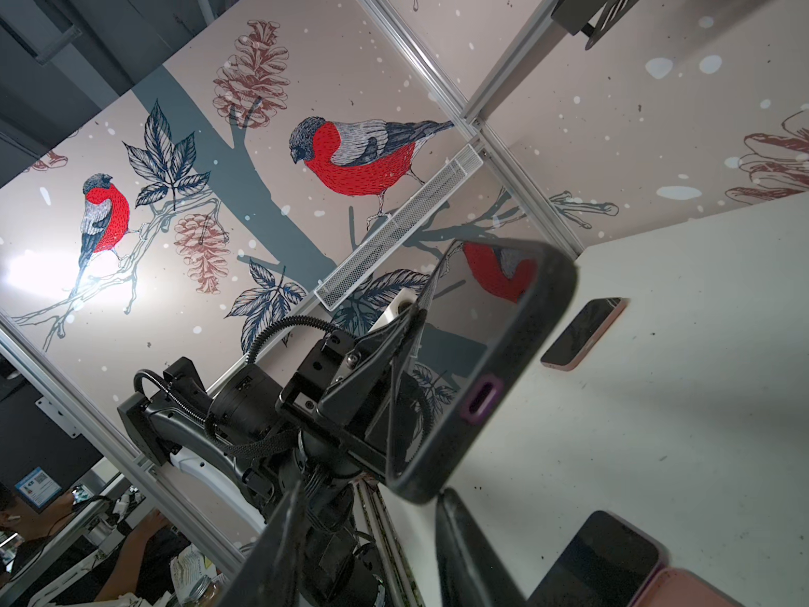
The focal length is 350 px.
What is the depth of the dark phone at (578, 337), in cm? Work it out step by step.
Real span ~ 15.2 cm
Opposite edges: (554, 367), (613, 297)
Apparent span = sqrt((613 - 554)**2 + (367 - 297)**2) = 92 px
Depth = focal length * real span / apparent span = 350 * 15.2 / 92 = 57.8 cm
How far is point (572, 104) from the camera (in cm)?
65.5
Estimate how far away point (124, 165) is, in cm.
74.1
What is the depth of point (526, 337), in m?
0.08
